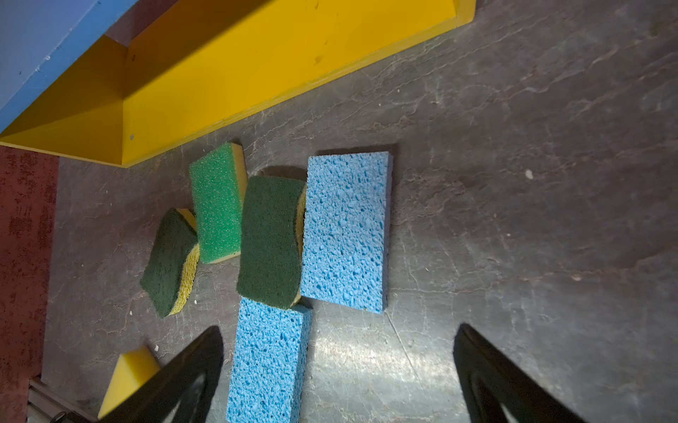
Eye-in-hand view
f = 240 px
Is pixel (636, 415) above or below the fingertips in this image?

below

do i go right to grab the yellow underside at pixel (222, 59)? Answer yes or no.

no

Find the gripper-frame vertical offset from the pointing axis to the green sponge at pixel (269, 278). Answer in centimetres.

6.6cm down

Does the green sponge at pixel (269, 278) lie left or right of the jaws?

left

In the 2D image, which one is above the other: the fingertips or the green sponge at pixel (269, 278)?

the green sponge at pixel (269, 278)

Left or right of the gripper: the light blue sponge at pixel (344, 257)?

right

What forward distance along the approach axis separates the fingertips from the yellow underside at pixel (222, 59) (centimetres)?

27.5cm

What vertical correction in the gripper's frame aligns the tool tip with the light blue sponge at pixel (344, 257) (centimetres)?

3.7cm down

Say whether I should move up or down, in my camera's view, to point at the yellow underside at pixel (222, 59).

up

